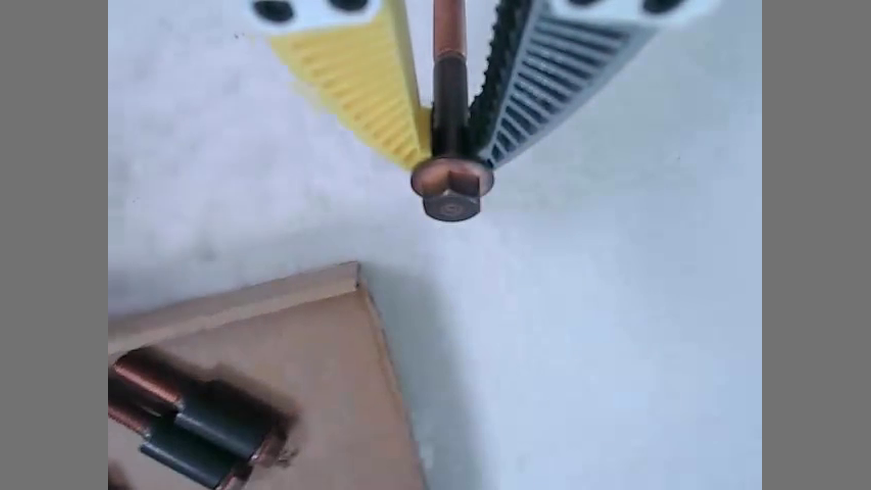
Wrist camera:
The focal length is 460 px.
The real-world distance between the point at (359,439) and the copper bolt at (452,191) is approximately 15.3 cm.
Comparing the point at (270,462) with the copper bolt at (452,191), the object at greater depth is the point at (270,462).
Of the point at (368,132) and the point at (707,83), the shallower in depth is the point at (368,132).
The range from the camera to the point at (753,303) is 23.8 cm.
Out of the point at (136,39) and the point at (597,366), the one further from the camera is the point at (597,366).
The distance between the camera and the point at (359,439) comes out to 21.8 cm.
